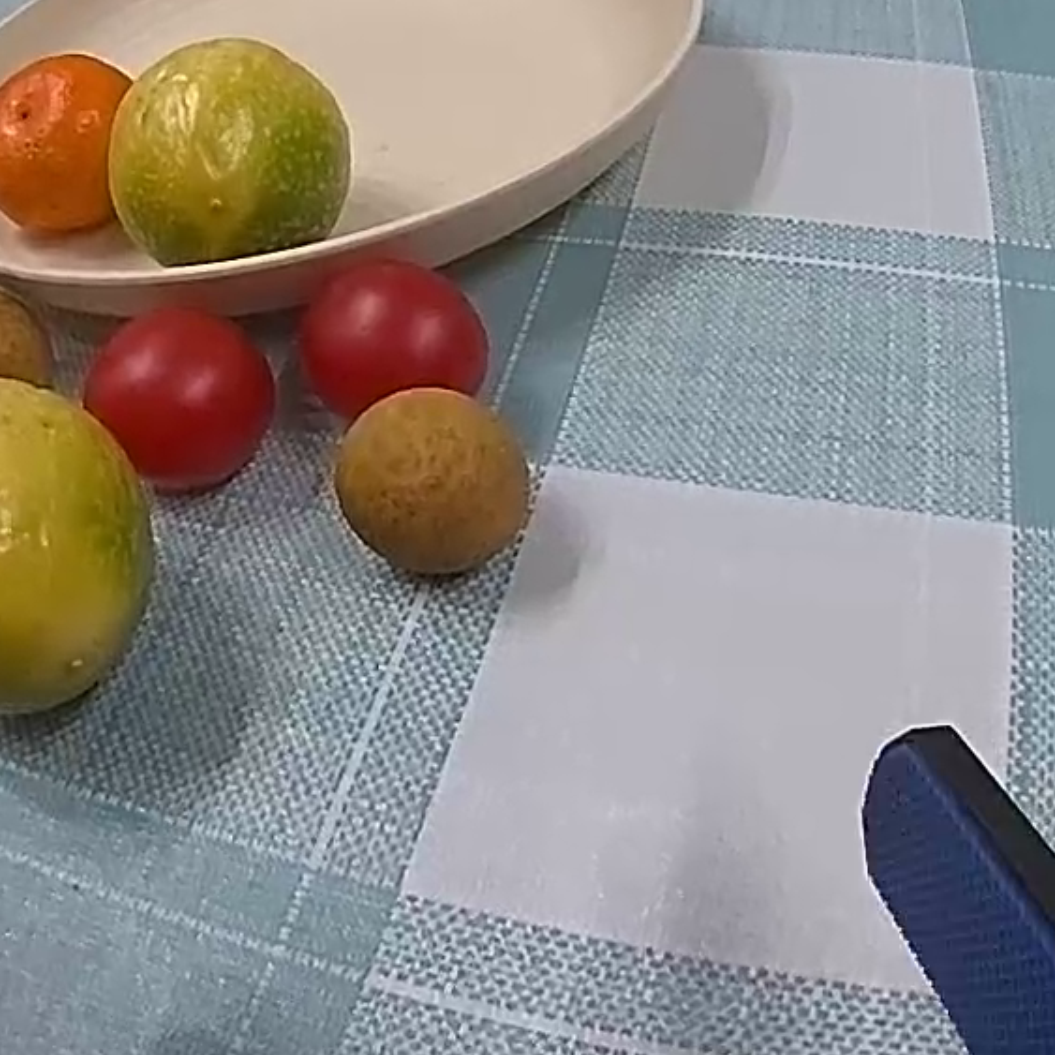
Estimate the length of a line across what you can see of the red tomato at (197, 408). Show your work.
Real span ~ 3.2 cm
Edge pixels: (126, 325), (244, 463)
Span in pixels = sqrt((244 - 126)**2 + (463 - 325)**2) = 182 px
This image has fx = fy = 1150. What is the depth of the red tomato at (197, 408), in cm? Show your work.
Depth = focal length * real span / span in pixels = 1150 * 3.2 / 182 = 20.2 cm
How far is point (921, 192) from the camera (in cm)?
23.6
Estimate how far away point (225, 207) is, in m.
0.214
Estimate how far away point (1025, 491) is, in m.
0.175
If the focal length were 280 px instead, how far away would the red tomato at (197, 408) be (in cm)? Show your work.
Depth = focal length * real span / span in pixels = 280 * 3.2 / 182 = 4.9 cm
